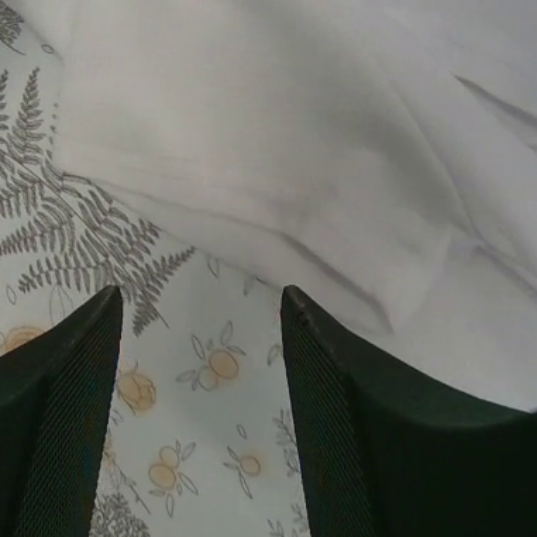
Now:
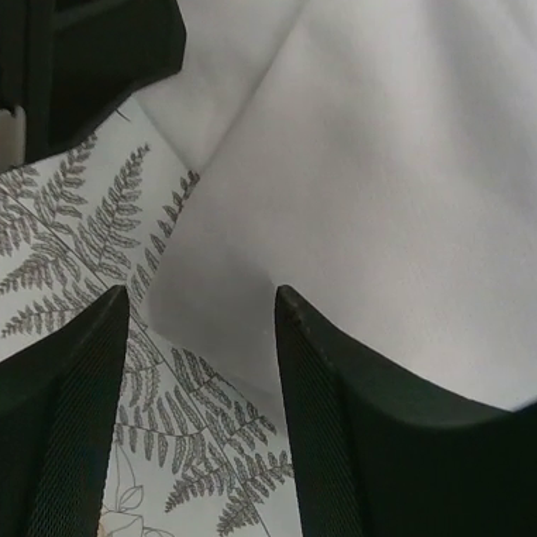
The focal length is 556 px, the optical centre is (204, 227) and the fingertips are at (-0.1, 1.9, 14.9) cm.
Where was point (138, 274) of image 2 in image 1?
[47, 153]
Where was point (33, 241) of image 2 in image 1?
out of view
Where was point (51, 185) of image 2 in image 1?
out of view
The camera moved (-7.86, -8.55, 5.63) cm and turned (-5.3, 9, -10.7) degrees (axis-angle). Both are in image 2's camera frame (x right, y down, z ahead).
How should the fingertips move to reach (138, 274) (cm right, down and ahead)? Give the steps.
In image 1: (47, 153)
Lens distortion: small
With the camera's turn undone = (47, 153) rotated by (5.3, -9, 10.7) degrees = (-33, 55)
Shift in y = 55 - 274 = -219 px
Pixels from centre = 55 - 227 = -172 px
Depth = (focal length * move down - pixels from centre * move ahead) / shift = (556 * (-8.55) - (-172) * 5.63) / (-219) = (-4753.8 - (-968.36)) / (-219) = -3785.44 / (-219) = 17.3 cm
Right of the camera = (x - centre x) * depth / focal length = (138 - 204) * 17.3 / 556 = -2.1 cm
Down from the camera = (y - centre y) * depth / focal length = (274 - 227) * 17.3 / 556 = 1.5 cm
From the fingertips = (right, down, depth) - fingertips = (-2.1, 1.5, 17.3) - (-0.1, 1.9, 14.9) = (-2.0, -0.4, 2.4) cm
Would the fingertips close on that exact spot? no
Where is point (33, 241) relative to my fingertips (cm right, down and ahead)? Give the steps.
In image 1: out of view, so can't triangulate
Depth by eye: about 18.4 cm
Right of the camera = (x - centre x) * depth / focal length = (33 - 204) * 18.4 / 556 = -5.7 cm
Down from the camera = (y - centre y) * depth / focal length = (241 - 227) * 18.4 / 556 = 0.5 cm
From the fingertips = (right, down, depth) - fingertips = (-5.7, 0.5, 18.4) - (-0.1, 1.9, 14.9) = (-5.6, -1.4, 3.5) cm
Would the fingertips close on that exact spot? no
